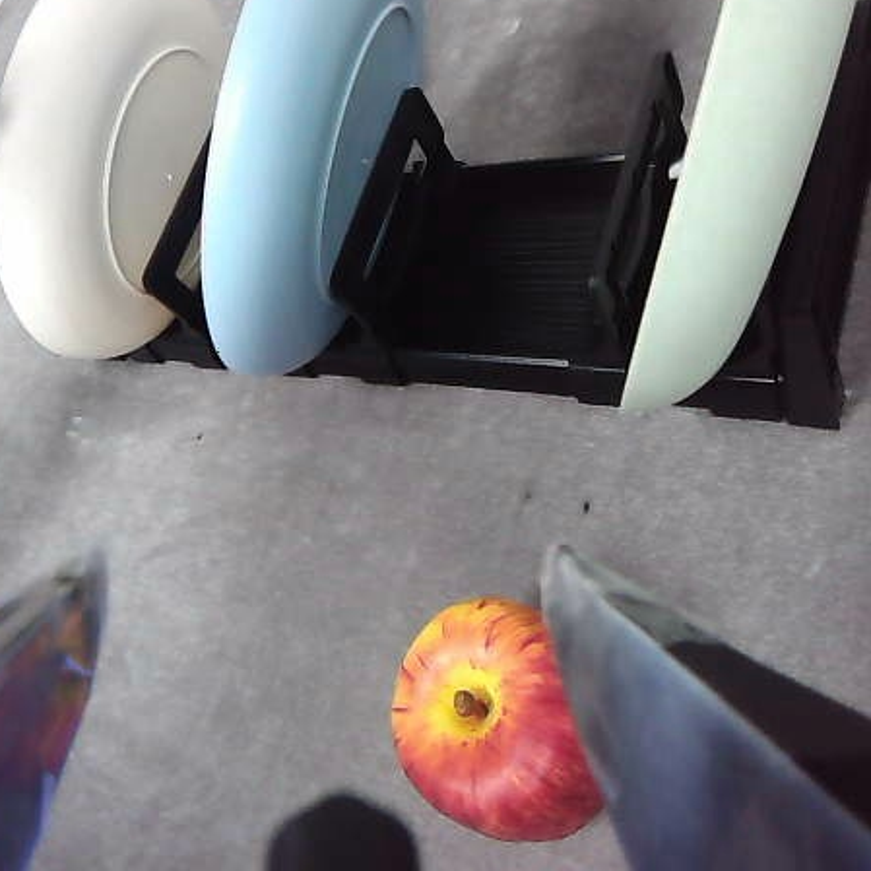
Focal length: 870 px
- how much further forward from the gripper tips to the apple at (489, 745)
- 8.6 centimeters
- Report the light blue plate at (324, 57)'s offset above or below the gripper's aim line in the end effector's frame.
- up: 7.4 centimeters
- From the hand camera, give the apple at (489, 745)'s vertical offset from the gripper centerline.
- down: 11.3 centimeters
- Left of the end effector or right of it, where's the apple at (489, 745)?
- right
- Along the gripper's pointing direction, how far is the fingertip plane from the light blue plate at (324, 57)?
- 18.8 centimeters
- distance left right from fingers to the light blue plate at (324, 57)?
- left: 0.1 centimeters
